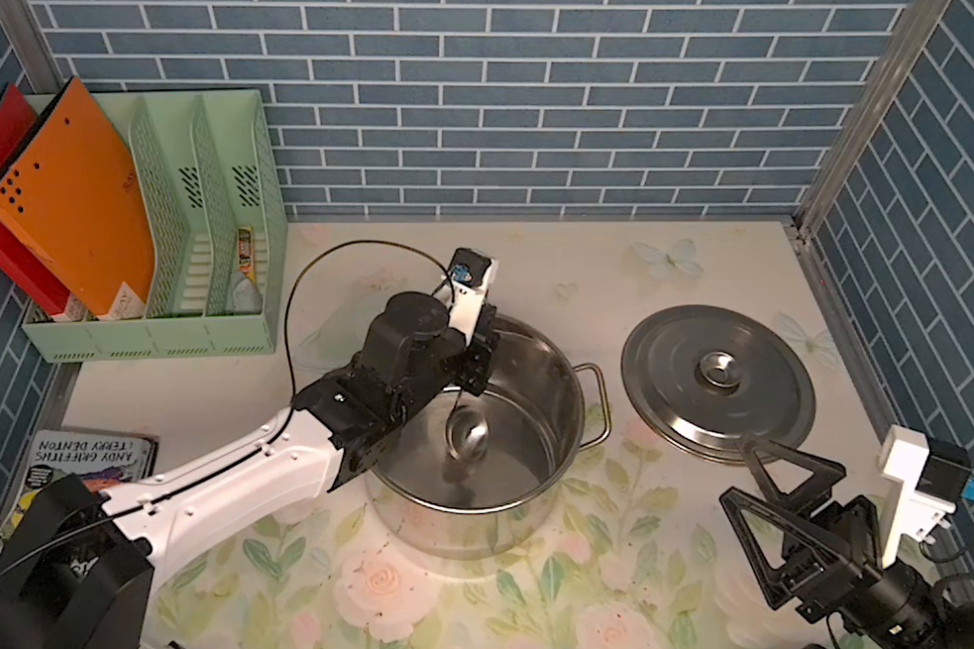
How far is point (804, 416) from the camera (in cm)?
100.2
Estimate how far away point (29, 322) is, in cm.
99.5
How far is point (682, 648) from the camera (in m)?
0.811
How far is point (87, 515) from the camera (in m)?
0.459
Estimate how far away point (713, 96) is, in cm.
108.4
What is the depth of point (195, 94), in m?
1.018
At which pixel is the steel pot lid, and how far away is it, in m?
(717, 384), 1.008 m
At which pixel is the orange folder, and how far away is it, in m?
(75, 193), 1.026 m
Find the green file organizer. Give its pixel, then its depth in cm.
(211, 178), 111.4 cm
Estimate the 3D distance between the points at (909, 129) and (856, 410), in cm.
40.0
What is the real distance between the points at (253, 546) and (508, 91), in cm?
70.7
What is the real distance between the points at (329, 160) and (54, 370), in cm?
52.2
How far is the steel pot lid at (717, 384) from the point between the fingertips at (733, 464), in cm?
48.3
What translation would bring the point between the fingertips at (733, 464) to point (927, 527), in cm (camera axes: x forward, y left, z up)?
-5.3, -11.2, -3.1
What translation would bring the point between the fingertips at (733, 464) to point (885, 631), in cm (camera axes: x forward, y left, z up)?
-5.1, -8.4, -10.3
